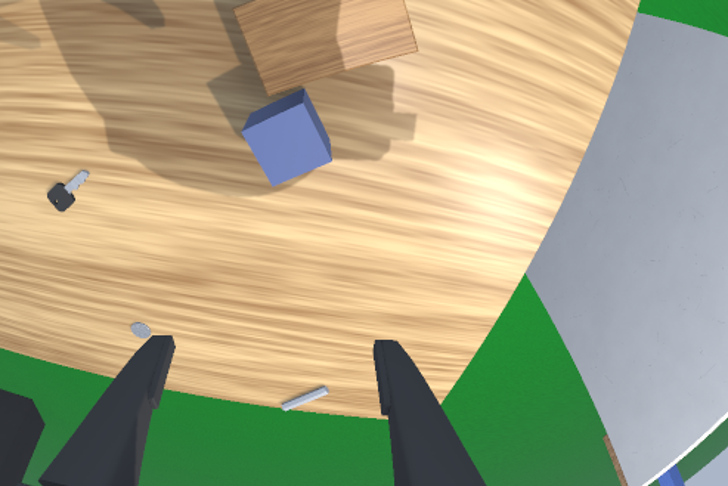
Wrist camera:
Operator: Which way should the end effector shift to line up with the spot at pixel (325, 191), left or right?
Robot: right
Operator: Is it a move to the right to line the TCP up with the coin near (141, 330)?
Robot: no
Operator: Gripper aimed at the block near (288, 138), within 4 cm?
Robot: yes
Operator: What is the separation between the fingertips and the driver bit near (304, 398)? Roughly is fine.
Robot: around 28 cm
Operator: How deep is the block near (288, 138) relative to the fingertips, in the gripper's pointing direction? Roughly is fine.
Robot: around 12 cm
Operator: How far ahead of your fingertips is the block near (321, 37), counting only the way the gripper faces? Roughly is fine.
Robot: around 13 cm
